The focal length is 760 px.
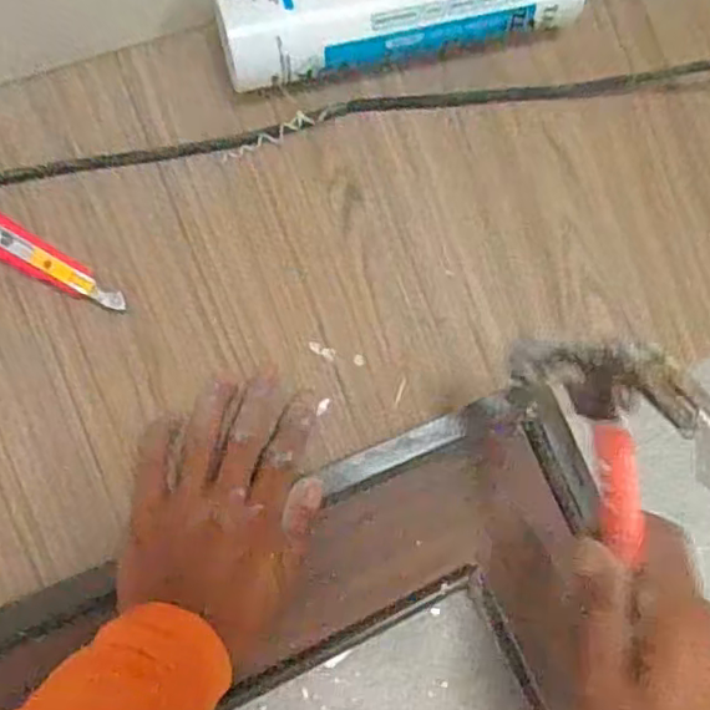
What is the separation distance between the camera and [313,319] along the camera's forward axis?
475 mm

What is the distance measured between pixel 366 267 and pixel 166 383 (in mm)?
142

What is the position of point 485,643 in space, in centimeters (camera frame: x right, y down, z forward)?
(8.2, 18.1, 45.3)

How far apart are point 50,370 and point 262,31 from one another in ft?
0.739

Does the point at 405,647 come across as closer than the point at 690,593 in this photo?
No

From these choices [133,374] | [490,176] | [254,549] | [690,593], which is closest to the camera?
[690,593]

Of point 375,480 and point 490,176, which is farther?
point 490,176

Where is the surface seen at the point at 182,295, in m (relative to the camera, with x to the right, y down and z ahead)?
(-0.103, -0.033, 0.466)

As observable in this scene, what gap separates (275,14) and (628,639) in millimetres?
375

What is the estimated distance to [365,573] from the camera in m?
0.447

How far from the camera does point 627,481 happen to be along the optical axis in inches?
13.36

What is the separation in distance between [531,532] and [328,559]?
0.134m

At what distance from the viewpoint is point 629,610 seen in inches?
12.84

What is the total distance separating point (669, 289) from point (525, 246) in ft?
0.342

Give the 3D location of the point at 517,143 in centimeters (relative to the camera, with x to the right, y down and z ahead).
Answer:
(10.5, -13.3, 50.7)

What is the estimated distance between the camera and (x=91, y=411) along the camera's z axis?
0.453 m

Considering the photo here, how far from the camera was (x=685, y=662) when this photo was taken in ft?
1.022

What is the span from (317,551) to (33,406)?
0.613ft

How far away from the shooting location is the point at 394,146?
1.631 feet

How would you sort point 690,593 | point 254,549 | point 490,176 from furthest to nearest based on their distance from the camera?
1. point 490,176
2. point 254,549
3. point 690,593

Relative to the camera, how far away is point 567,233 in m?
0.510

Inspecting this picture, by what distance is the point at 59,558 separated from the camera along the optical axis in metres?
0.437

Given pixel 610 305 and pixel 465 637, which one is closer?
pixel 465 637
